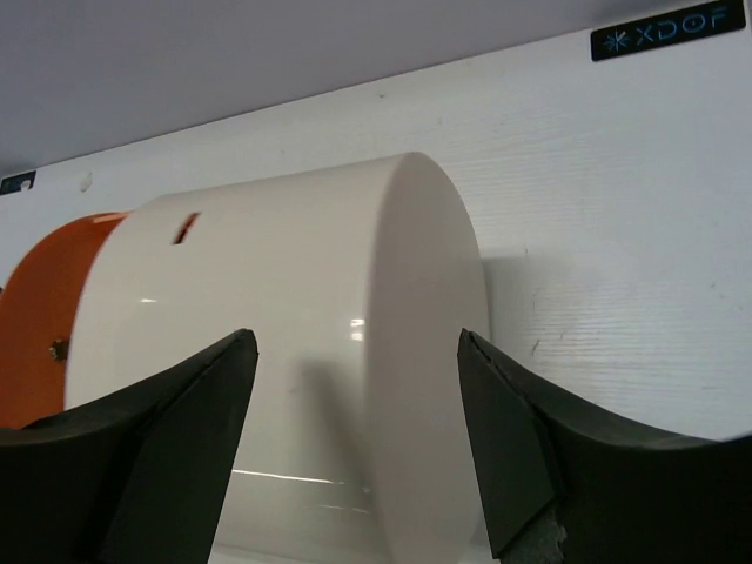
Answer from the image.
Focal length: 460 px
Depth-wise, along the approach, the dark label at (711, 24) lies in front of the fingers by 316 mm.
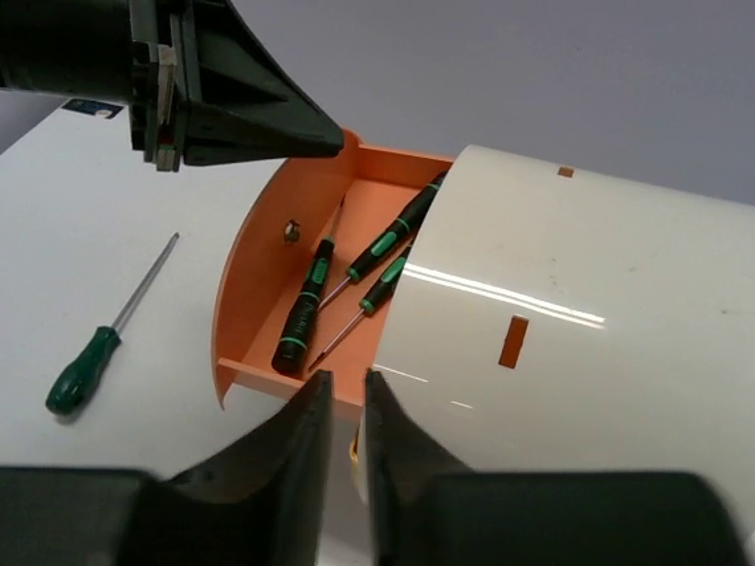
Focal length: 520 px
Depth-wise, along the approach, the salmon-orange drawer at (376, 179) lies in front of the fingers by 241 mm.
